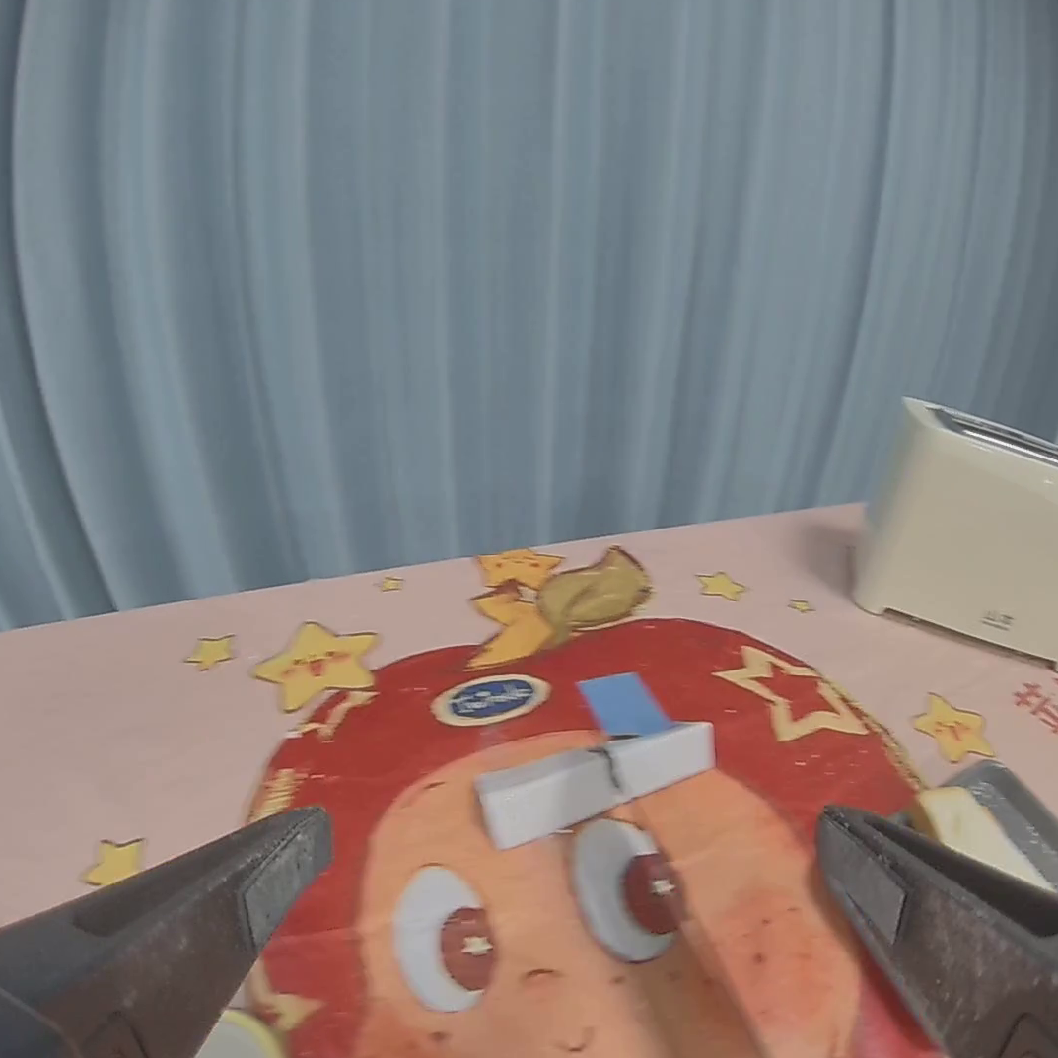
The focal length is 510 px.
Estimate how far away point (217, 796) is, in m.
0.220
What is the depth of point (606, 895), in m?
0.198
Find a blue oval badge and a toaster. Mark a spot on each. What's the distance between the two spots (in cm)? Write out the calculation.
Blue oval badge: pixel (493, 698), depth ≈ 29.5 cm
Toaster: pixel (1000, 535), depth ≈ 30.5 cm
Offset in the image plane ≈ 37.7 cm
Depth offset = 30.5 - 29.5 = 1.0 cm
Straight-line distance = √(offset in the image plane² + depth offset²) = √(37.7² + 1.0²) = 37.7 cm
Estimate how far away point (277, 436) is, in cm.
77.7
